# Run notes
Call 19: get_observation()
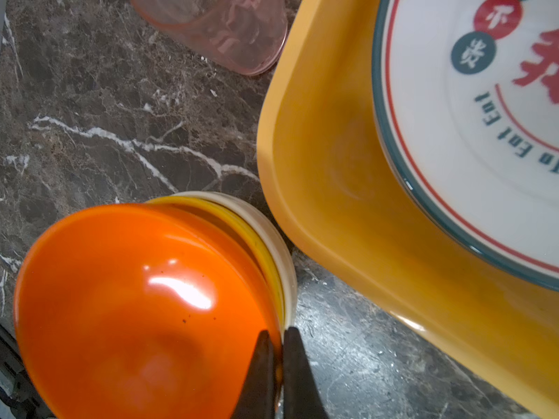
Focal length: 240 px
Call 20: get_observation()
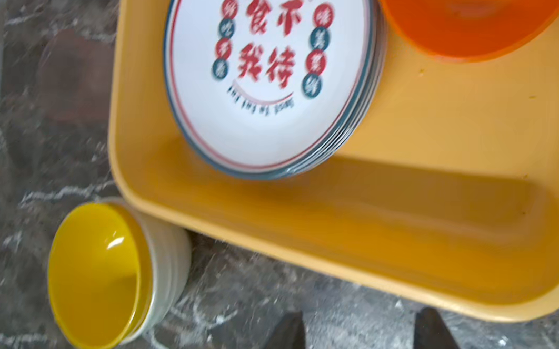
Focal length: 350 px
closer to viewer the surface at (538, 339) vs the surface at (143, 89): The surface at (538, 339)
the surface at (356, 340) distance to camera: 11.5 inches
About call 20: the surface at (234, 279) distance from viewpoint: 14.4 inches
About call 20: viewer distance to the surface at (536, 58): 7.5 inches
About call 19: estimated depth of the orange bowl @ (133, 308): 5.0 inches
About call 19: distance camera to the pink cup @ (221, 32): 4.5 inches
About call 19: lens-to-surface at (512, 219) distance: 4.2 inches
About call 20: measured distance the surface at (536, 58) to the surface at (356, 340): 9.4 inches
